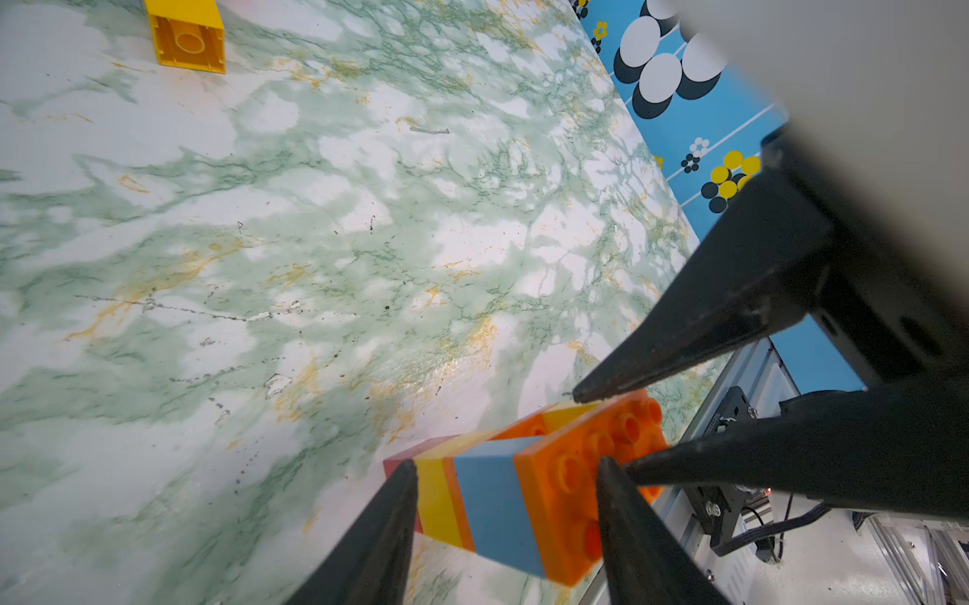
Is the gripper going to be short of the yellow lego brick located at (186,21) even after moving 9 inches in the direction it points? Return JSON.

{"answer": false}

I need to point straight at the yellow lego brick located at (186,21). How much left/right, how much up/down, in inches? Roughly is fine. Return JSON. Use signs: + is left and up.

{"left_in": 7, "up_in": 5}

